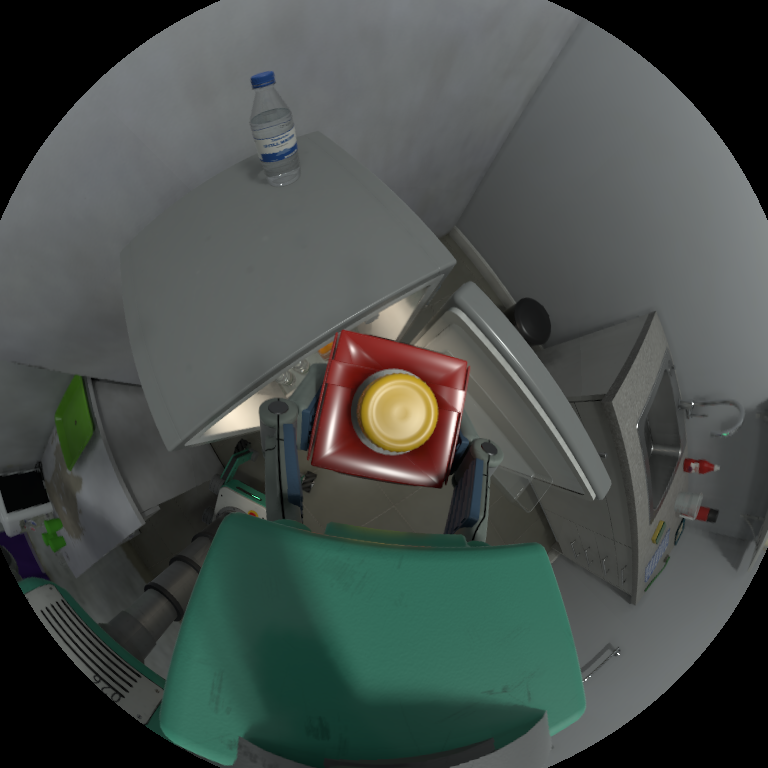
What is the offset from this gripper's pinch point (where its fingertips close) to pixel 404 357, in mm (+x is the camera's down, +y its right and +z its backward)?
(-21, 8, 31)

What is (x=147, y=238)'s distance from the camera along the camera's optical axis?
0.278 meters

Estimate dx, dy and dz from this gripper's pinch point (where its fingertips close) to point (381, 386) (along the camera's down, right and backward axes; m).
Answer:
(-0.010, -0.001, 0.048)

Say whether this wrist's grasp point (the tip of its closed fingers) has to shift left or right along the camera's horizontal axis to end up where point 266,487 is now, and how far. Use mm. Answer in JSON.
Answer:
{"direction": "left", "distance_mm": 35}

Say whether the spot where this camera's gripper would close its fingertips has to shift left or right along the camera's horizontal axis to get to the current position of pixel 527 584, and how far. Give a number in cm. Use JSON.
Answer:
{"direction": "right", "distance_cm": 2.9}

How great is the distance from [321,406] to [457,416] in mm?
53

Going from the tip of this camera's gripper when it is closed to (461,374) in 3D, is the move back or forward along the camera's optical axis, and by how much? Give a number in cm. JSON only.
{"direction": "back", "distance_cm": 2.9}

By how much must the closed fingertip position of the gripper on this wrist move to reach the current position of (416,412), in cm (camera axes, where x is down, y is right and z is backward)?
(-0.2, 1.0, 4.7)

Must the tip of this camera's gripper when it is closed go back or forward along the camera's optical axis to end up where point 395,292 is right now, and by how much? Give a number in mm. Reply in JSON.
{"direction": "forward", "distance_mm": 193}

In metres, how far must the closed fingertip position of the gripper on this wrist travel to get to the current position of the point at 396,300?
0.256

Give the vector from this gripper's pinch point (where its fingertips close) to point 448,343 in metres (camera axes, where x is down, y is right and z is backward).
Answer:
(-0.084, 0.116, -0.312)

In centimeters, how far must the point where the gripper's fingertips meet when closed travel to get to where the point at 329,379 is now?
4.3

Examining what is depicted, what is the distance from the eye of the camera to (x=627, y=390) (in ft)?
1.557

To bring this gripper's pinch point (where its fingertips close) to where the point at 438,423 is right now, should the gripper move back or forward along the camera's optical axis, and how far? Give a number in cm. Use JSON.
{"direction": "back", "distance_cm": 3.2}

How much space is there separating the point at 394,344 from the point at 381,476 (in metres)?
0.050

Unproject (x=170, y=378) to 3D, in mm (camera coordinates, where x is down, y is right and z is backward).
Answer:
(-8, -308, -271)

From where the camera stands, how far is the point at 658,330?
540 millimetres

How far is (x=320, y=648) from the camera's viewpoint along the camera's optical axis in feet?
0.066

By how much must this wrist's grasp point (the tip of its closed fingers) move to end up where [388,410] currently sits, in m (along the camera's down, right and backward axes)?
(-0.003, 0.001, 0.048)

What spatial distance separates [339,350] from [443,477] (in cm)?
6.4
